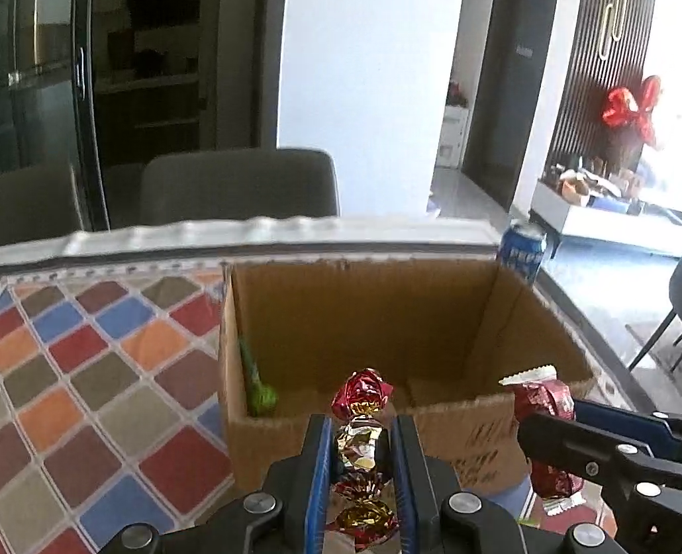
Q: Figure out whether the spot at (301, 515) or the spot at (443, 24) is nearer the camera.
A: the spot at (301, 515)
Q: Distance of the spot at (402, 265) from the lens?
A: ~319 mm
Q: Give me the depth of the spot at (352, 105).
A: ~1347 mm
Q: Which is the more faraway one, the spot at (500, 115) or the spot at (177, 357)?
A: the spot at (500, 115)
